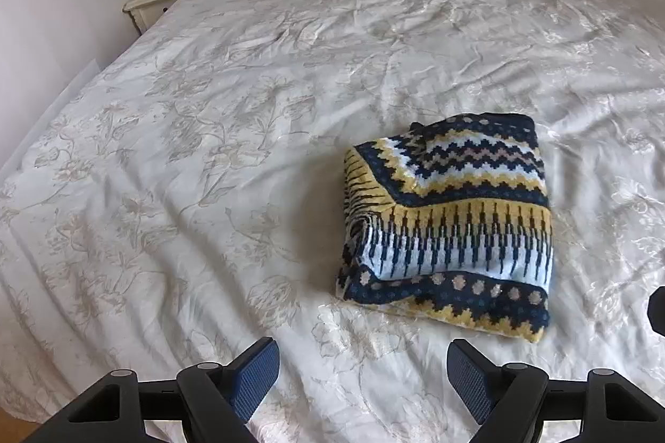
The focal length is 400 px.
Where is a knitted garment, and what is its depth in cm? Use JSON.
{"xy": [449, 218], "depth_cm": 35.7}
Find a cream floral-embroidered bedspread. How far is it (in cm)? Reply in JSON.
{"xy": [168, 228], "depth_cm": 43.2}
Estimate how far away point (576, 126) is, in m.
0.466
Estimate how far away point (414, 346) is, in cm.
33.4
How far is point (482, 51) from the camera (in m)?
0.580
